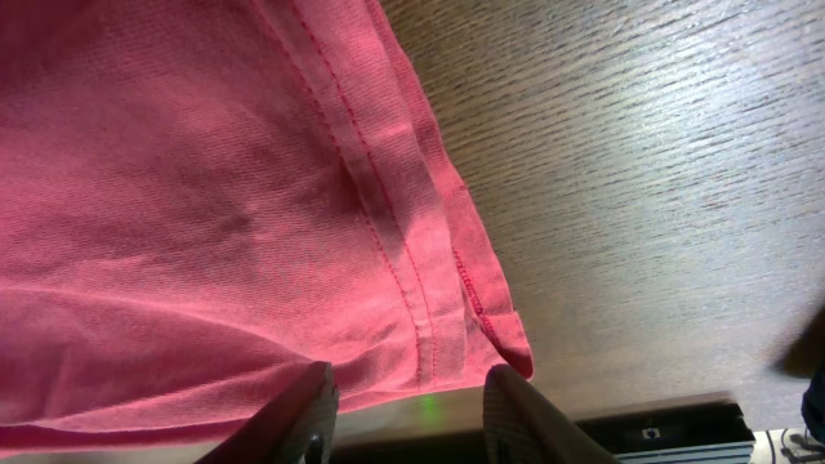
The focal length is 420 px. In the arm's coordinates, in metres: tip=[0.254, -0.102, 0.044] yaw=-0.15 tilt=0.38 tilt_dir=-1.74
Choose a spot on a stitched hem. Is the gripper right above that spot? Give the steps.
Stitched hem: at (426, 279)
Going straight down, the gripper lands at: (409, 268)
Gap right in the image ~ 0.004 m
Gap up in the image ~ -0.006 m
Image right, in the arm's axes = (cos(yaw), sin(yaw)) = (cos(-0.15), sin(-0.15)) = (0.989, -0.149)
Image up, in the arm's axes = (-sin(yaw), cos(yaw)) = (0.149, 0.989)
Move = gap right * image right + gap up * image up = 0.004 * (0.989, -0.149) + (-0.006) * (0.149, 0.989) = (0.003, -0.007) m
New position = tip + move = (0.254, -0.102) + (0.003, -0.007) = (0.257, -0.109) m
Length of the move = sqrt(0.003**2 + (-0.007)**2) = 0.008 m
Lined up (within 0.02 m)? 0.008 < 0.02, so yes
